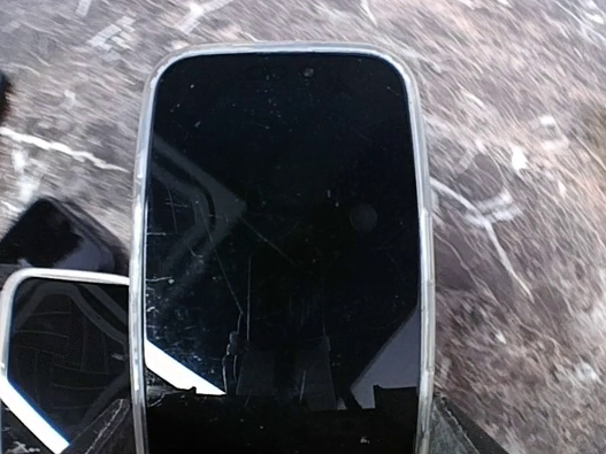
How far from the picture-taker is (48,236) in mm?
173

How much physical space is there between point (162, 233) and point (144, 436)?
0.052 m

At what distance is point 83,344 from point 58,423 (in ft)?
0.126

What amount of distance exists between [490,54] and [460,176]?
0.355 ft

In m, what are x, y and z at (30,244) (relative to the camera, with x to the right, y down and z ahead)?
(-0.141, 0.009, 0.171)

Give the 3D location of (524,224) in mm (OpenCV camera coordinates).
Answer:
(116, -1, 184)

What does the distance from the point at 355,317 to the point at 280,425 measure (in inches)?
1.26

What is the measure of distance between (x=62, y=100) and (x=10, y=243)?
0.109 meters

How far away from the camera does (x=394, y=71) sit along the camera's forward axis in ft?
0.331

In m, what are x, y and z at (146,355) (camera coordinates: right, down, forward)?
(-0.038, 0.032, 0.088)

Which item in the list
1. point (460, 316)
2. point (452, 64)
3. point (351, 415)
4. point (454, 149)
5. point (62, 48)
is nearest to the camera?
point (351, 415)

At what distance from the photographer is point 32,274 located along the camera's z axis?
0.491 feet

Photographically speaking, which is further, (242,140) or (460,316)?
(460,316)

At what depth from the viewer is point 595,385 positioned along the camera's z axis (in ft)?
0.492

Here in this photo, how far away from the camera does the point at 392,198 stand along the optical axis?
96 mm

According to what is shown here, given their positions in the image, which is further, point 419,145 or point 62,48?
point 62,48

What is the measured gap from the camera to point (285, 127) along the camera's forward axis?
9.8 cm

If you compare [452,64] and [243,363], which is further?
[452,64]

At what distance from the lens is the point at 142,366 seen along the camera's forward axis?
87 millimetres

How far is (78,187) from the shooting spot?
19.6 centimetres

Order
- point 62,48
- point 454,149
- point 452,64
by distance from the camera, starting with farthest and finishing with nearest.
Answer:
point 62,48 > point 452,64 > point 454,149

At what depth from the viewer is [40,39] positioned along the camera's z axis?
254 millimetres

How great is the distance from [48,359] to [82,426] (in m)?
0.033
